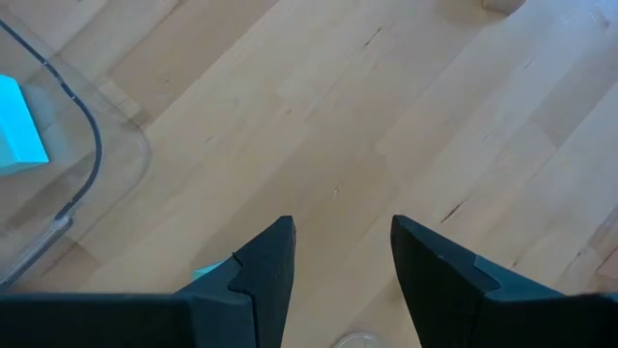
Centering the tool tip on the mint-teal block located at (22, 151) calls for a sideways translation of 7.8 inches left.
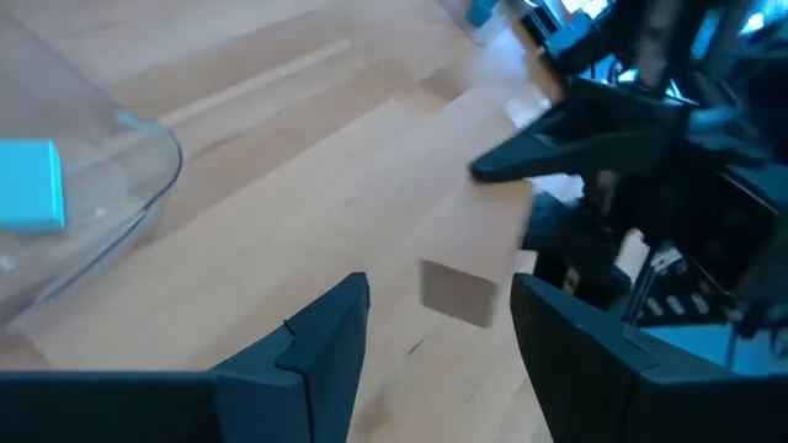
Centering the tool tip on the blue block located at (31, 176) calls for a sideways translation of 10.7 inches left.
